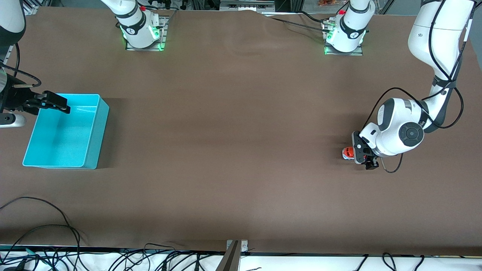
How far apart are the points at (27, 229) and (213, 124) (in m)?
0.863
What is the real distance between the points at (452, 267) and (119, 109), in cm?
153.8
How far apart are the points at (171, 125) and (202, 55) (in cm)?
39.7
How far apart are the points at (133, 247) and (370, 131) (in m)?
0.985
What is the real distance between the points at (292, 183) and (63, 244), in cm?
94.6
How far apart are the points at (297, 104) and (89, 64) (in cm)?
104.6
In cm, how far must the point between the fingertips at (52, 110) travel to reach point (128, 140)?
41.0
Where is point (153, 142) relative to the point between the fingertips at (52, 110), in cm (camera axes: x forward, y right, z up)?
39.1, 15.3, -10.2
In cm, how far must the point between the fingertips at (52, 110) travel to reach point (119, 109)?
44.6
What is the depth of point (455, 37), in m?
0.613
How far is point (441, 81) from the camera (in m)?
0.707
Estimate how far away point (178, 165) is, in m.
1.063
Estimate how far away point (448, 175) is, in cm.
104.9
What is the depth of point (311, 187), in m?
1.032
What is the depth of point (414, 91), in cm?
117.9
